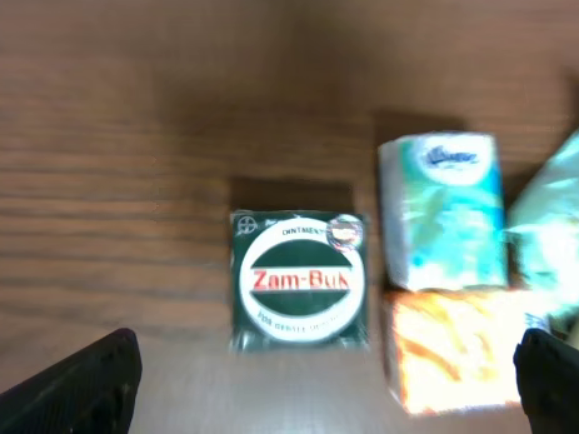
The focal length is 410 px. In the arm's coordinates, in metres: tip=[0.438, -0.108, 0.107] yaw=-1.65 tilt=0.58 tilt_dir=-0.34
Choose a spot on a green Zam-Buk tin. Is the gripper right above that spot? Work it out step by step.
Green Zam-Buk tin: pixel (299, 260)
Where the gripper would land: (290, 305)
Offset right in the image ≈ 0.003 m
Offset up in the image ≈ 0.019 m
Image right, in the arm's axes = (cos(yaw), sin(yaw)) = (cos(-1.65), sin(-1.65)) = (-0.079, -0.997)
Image up, in the arm's axes = (-sin(yaw), cos(yaw)) = (0.997, -0.079)
Move = offset right × image right + offset up × image up = 0.003 × (-0.079, -0.997) + 0.019 × (0.997, -0.079) = (0.019, -0.004) m
New position = tip + move = (0.438, -0.108) + (0.019, -0.004) = (0.457, -0.112) m
Distance to move = √(0.019² + (-0.004)²) = 0.019 m
Lined up (within 0.02 m)? 0.019 < 0.02, so yes
